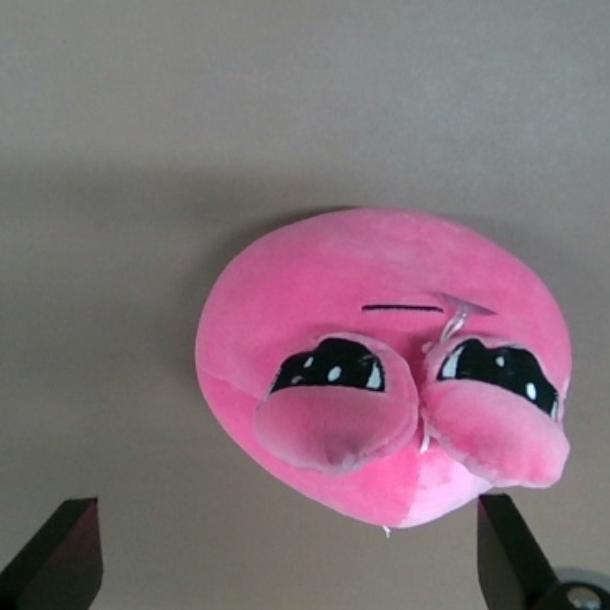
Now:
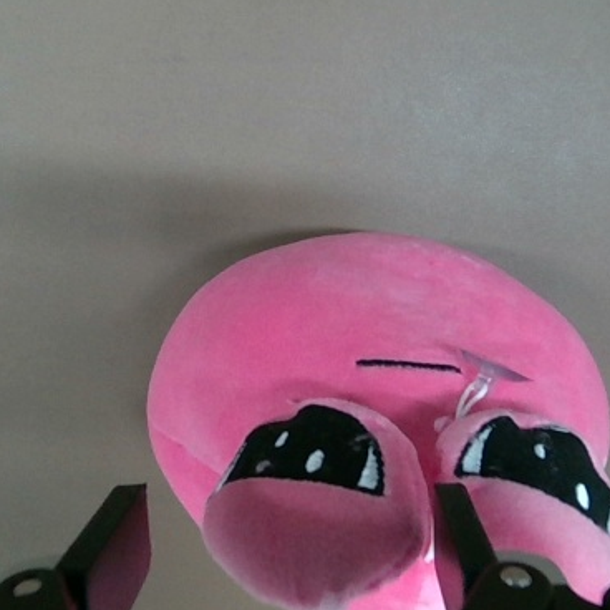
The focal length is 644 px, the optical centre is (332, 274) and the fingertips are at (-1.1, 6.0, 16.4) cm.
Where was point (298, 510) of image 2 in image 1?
[324, 404]
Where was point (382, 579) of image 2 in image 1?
[386, 446]
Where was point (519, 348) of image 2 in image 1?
[490, 292]
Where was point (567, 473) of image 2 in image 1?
[520, 375]
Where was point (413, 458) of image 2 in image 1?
[406, 370]
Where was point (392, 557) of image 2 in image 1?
[392, 431]
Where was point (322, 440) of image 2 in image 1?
[339, 360]
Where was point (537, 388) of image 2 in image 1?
[504, 322]
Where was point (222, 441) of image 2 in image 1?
[261, 373]
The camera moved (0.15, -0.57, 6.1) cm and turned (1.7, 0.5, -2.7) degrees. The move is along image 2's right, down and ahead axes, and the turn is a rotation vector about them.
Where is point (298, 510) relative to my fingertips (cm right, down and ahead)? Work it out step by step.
In image 1: (324, 404)
Lens distortion: small
Without the rotation = (324, 404) rotated by (-1.7, -0.5, 2.7) degrees = (312, 423)
Disparity in y = 423 - 510 = -87 px
Pixels from centre = 423 - 274 = 149 px
Depth = (focal length * move down - pixels from centre * move ahead) / disparity = (644 * (-0.57) - 149 * 6.1) / (-87) = (-367.08 - 908.9) / (-87) = -1275.98 / (-87) = 14.7 cm
Right of the camera = (x - centre x) * depth / focal length = (298 - 332) * 14.7 / 644 = -0.8 cm
Down from the camera = (y - centre y) * depth / focal length = (510 - 274) * 14.7 / 644 = 5.4 cm
From the fingertips = (right, down, depth) - fingertips = (-0.8, 5.4, 14.7) - (-1.1, 6.0, 16.4) = (0.3, -0.6, -1.7) cm
Between the fingers? yes
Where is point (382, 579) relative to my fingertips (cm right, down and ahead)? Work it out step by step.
In image 1: (386, 446)
Lens distortion: small
Without the rotation = (386, 446) rotated by (-1.7, -0.5, 2.7) degrees = (372, 469)
Disparity in y = 469 - 579 = -110 px
Pixels from centre = 469 - 274 = 195 px
Depth = (focal length * move down - pixels from centre * move ahead) / disparity = (644 * (-0.57) - 195 * 6.1) / (-110) = (-367.08 - 1189.5) / (-110) = -1556.58 / (-110) = 14.2 cm
Right of the camera = (x - centre x) * depth / focal length = (382 - 332) * 14.2 / 644 = 1.1 cm
Down from the camera = (y - centre y) * depth / focal length = (579 - 274) * 14.2 / 644 = 6.7 cm
From the fingertips = (right, down, depth) - fingertips = (1.1, 6.7, 14.2) - (-1.1, 6.0, 16.4) = (2.2, 0.7, -2.2) cm
Between the fingers? maybe
